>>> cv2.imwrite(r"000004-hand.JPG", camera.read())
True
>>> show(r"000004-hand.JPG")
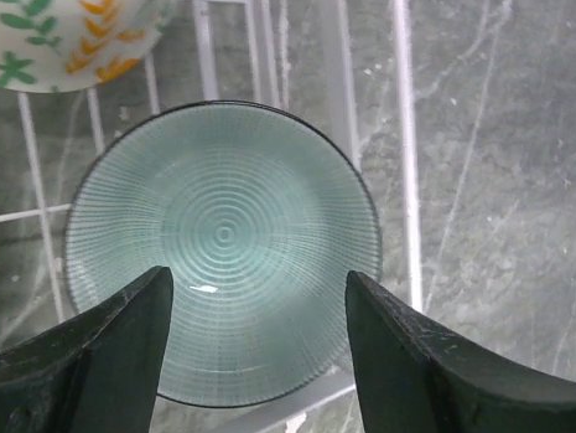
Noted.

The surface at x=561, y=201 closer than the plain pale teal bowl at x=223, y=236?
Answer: no
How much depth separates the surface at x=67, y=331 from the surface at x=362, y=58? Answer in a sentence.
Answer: It's 24.4 centimetres deeper.
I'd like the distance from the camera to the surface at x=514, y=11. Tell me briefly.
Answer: Roughly 43.1 centimetres from the viewpoint.
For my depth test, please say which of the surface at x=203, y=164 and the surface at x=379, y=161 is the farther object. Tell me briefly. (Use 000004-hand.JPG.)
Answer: Looks like the surface at x=379, y=161.
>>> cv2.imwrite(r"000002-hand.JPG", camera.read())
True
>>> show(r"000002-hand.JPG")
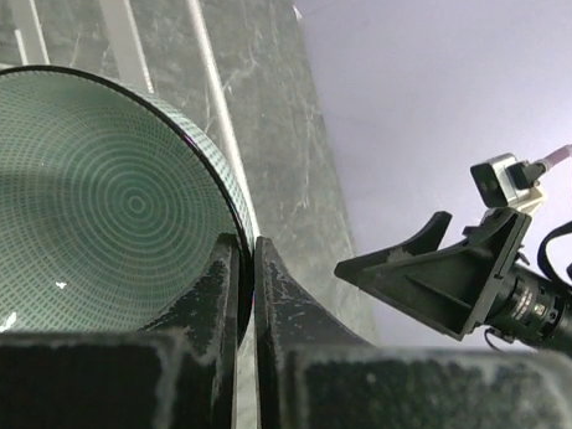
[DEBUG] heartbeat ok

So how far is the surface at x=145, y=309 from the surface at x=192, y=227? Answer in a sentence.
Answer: I'd say 3.7 centimetres.
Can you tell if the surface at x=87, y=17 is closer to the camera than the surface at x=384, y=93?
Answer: yes
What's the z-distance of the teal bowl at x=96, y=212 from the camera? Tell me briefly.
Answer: 17.8 centimetres or so.
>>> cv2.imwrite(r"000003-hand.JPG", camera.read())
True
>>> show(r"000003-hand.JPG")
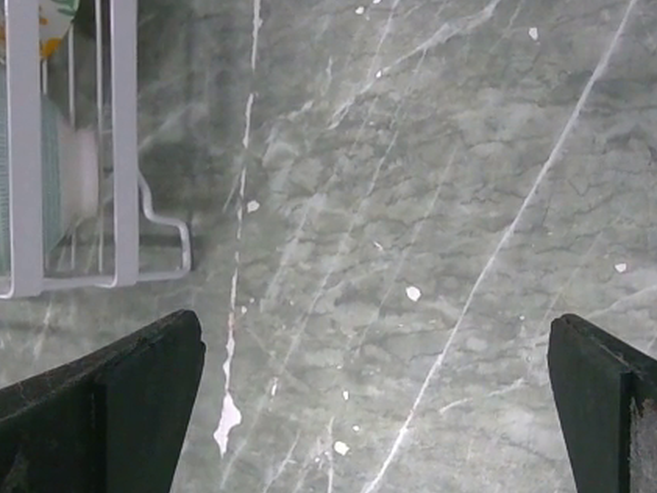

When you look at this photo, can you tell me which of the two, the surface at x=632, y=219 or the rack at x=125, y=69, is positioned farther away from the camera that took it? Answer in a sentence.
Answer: It would be the rack at x=125, y=69.
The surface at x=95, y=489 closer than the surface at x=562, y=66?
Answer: yes
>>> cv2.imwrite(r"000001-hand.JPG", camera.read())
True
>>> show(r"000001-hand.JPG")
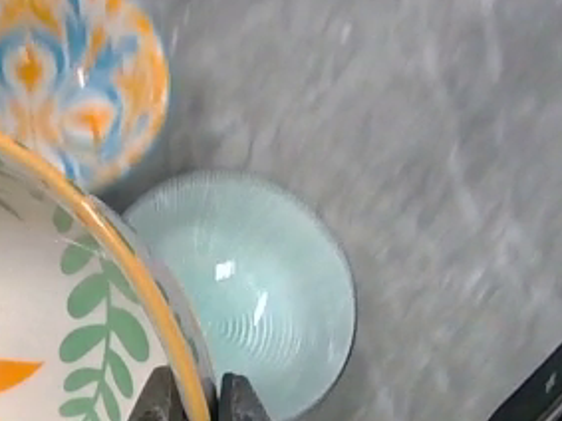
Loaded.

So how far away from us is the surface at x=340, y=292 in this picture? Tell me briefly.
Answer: Maybe 34.5 centimetres.
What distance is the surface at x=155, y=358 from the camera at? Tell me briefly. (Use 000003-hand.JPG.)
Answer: 12.2 centimetres or so.
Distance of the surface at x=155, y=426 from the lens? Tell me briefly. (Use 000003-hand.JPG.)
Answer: 12.2 centimetres, roughly.
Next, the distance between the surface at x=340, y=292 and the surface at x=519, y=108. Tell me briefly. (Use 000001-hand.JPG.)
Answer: Straight line: 20.7 centimetres.
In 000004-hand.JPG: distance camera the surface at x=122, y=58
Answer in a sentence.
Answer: That's 19.2 centimetres.
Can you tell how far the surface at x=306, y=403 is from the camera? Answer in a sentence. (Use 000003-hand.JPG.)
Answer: The camera is 33.9 centimetres from the surface at x=306, y=403.
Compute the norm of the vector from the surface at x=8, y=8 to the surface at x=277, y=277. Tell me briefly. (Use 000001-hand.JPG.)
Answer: roughly 17.9 centimetres
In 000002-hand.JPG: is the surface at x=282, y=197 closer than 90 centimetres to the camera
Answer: yes
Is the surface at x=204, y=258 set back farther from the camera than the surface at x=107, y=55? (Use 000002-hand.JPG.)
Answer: no
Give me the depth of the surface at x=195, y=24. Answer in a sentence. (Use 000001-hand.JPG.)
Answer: I'd say 43.6 centimetres.
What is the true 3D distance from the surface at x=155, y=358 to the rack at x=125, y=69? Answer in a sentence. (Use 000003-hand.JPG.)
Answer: It comes to 25.5 centimetres.
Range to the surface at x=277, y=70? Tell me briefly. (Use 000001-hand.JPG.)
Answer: Depth: 44.2 centimetres.
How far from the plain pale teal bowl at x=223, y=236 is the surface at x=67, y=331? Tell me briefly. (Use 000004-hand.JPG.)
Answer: Estimated: 11.6 centimetres.
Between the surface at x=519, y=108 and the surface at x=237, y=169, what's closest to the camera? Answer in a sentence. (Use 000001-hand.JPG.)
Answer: It looks like the surface at x=237, y=169 is nearer.
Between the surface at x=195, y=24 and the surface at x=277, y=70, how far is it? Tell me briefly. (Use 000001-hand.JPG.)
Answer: 5.1 centimetres or so.
